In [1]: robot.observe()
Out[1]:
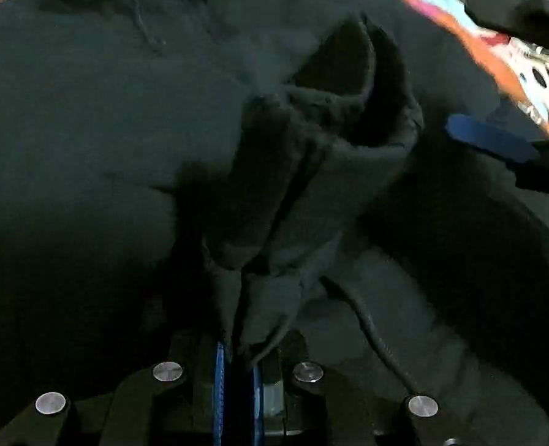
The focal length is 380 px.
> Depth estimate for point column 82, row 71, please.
approximately 202 mm
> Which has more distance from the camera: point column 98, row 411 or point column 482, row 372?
point column 482, row 372
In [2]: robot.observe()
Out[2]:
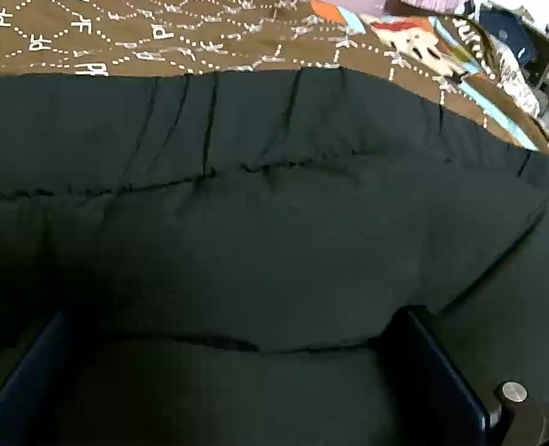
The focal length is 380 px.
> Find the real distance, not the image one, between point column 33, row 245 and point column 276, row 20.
approximately 566 mm
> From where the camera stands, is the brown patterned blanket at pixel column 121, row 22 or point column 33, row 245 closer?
point column 33, row 245
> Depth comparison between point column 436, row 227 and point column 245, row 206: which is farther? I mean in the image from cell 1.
point column 436, row 227
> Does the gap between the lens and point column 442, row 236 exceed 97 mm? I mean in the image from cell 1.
yes
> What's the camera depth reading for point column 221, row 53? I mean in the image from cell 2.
approximately 394 mm
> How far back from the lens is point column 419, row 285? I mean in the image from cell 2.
approximately 115 mm
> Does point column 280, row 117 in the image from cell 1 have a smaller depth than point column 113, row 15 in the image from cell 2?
yes
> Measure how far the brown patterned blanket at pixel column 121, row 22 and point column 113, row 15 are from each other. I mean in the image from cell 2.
approximately 25 mm
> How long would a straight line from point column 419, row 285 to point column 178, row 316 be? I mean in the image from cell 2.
approximately 76 mm
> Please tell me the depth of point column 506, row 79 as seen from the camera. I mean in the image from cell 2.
approximately 984 mm
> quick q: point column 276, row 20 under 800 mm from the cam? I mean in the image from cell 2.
yes
